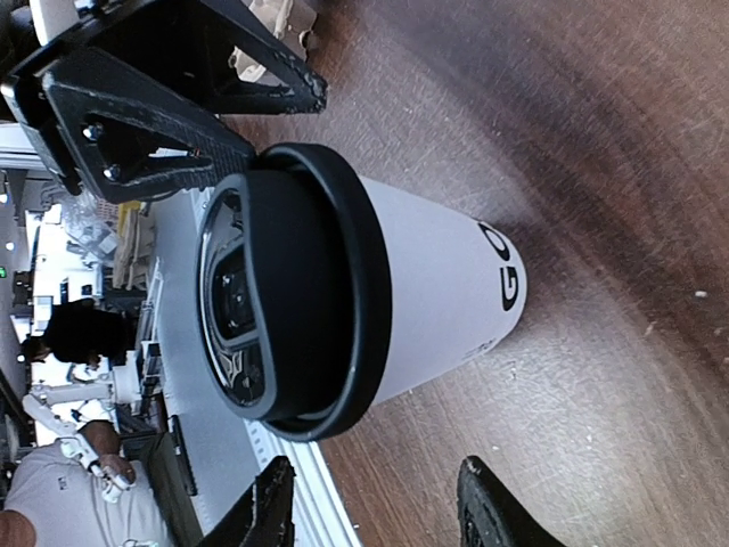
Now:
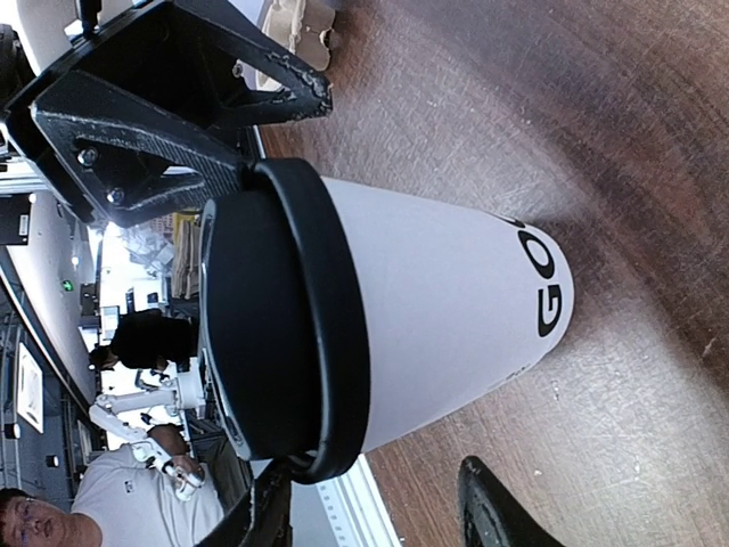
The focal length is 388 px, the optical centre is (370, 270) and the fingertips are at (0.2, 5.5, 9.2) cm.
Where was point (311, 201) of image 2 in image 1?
[345, 179]
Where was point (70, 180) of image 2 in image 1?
[66, 153]
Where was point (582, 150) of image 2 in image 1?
[545, 161]
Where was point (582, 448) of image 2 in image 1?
[538, 422]
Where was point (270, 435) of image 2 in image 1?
[296, 387]
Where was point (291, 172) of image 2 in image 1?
[319, 156]
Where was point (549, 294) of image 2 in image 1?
[508, 273]
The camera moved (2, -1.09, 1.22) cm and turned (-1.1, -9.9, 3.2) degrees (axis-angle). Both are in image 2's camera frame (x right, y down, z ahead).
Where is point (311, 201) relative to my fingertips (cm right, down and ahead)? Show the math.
Match in image 1: (345, 179)
Lens distortion: small
Without the rotation = (345, 179) rotated by (1.1, 9.9, -3.2) degrees = (407, 171)
Shift in x = 407 - 311 = 96 px
Pixels from centre = 407 - 370 = 37 px
Depth = (focal length * move right - pixels from centre * move ahead) / shift = (388 * 2 - 37 * 1.22) / 96 = (776 - 45.14) / 96 = 730.86 / 96 = 7.6 cm
Right of the camera = (x - centre x) * depth / focal length = (311 - 370) * 7.6 / 388 = -1.2 cm
Down from the camera = (y - centre y) * depth / focal length = (201 - 270) * 7.6 / 388 = -1.4 cm
Offset = (right, down, depth) - fingertips = (-1.2, -1.4, 7.6) - (0.2, 5.5, 9.2) = (-1.4, -6.9, -1.6) cm
Would the fingertips close on that exact spot? no
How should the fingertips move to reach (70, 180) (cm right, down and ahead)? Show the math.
Match in image 1: (66, 153)
Lens distortion: significant, but it mostly cancels in the depth
Without the rotation = (66, 153) rotated by (1.1, 9.9, -3.2) degrees = (156, 172)
Shift in x = 156 - 70 = 86 px
Pixels from centre = 156 - 370 = -214 px
Depth = (focal length * move right - pixels from centre * move ahead) / shift = (388 * 2 - (-214) * 1.22) / 86 = (776 - (-261.08)) / 86 = 1037.08 / 86 = 12.1 cm
Right of the camera ~ -12.2 cm
Down from the camera ~ -3.7 cm
Offset = (right, down, depth) - fingertips = (-12.2, -3.7, 12.1) - (0.2, 5.5, 9.2) = (-12.4, -9.2, 2.9) cm
Would the fingertips close on that exact spot? no
